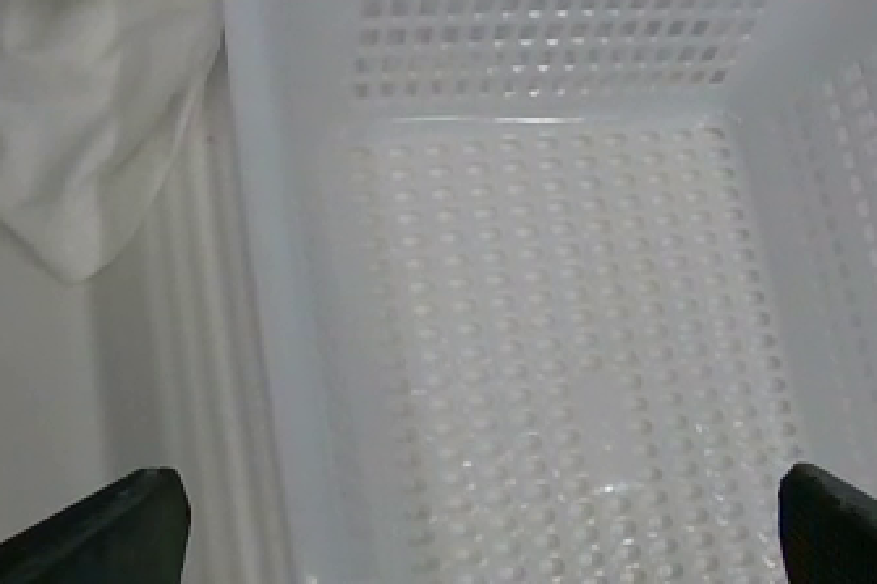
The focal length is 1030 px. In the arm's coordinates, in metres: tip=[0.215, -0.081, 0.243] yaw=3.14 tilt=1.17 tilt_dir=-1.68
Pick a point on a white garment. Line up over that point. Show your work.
White garment: at (66, 17)
Going straight down, the gripper lands at: (356, 570)
Gap right in the image ≈ -0.100 m
Gap up in the image ≈ 0.188 m
Image right, in the arm's axes = (cos(yaw), sin(yaw)) = (cos(3.14), sin(3.14)) = (-1.000, 0.002)
Image up, in the arm's axes = (-sin(yaw), cos(yaw)) = (-0.002, -1.000)
Move = gap right · image right + gap up · image up = -0.100 · (-1.000, 0.002) + 0.188 · (-0.002, -1.000) = (0.100, -0.188) m
Goal = tip + move = (0.215, -0.081) + (0.100, -0.188) = (0.315, -0.269) m
Length of the move = √(0.100² + (-0.188)²) = 0.213 m
Lined up before moving (within 0.02 m)? 0.213 ≥ 0.02, so no
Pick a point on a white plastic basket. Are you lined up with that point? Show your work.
White plastic basket: at (637, 200)
Going straight down, the gripper lands at: (356, 570)
Gap right in the image ≈ 0.125 m
Gap up in the image ≈ 0.163 m
Image right, in the arm's axes = (cos(yaw), sin(yaw)) = (cos(3.14), sin(3.14)) = (-1.000, 0.002)
Image up, in the arm's axes = (-sin(yaw), cos(yaw)) = (-0.002, -1.000)
Move = gap right · image right + gap up · image up = 0.125 · (-1.000, 0.002) + 0.163 · (-0.002, -1.000) = (-0.125, -0.163) m
Goal = tip + move = (0.215, -0.081) + (-0.125, -0.163) = (0.090, -0.244) m
Length of the move = √((-0.125)² + (-0.163)²) = 0.205 m
Lined up (within 0.02 m)? 0.205 ≥ 0.02, so no
